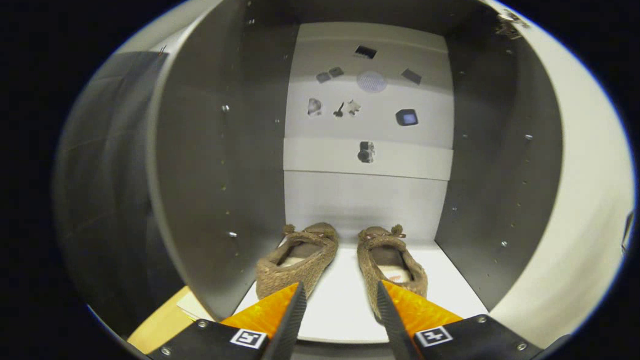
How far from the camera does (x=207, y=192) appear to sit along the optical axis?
174 mm

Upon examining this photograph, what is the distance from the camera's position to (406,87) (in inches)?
13.37

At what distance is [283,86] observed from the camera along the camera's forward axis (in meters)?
0.343

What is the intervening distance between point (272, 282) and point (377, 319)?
0.137 m

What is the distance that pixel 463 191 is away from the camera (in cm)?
28.6

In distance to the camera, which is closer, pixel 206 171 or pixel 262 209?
pixel 206 171

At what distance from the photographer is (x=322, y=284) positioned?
255mm

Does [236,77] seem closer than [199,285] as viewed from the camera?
No

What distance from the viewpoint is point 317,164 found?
38.2cm

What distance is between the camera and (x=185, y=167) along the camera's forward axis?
144 millimetres

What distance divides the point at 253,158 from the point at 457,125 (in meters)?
0.370

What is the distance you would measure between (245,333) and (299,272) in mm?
132

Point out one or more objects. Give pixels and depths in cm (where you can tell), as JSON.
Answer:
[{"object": "wooden floor", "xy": [161, 329]}, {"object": "open shoe cabinet", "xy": [340, 317], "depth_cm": 18.5}, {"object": "white back panel", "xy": [367, 108], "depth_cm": 35.8}]

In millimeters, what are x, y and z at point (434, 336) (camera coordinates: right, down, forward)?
(47, 75, 49)

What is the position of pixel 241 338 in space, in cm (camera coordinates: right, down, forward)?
(-3.8, 7.6, 5.5)

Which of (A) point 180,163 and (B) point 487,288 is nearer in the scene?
(A) point 180,163

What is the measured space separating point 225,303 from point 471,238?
36.6 cm

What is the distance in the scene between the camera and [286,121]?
380 mm
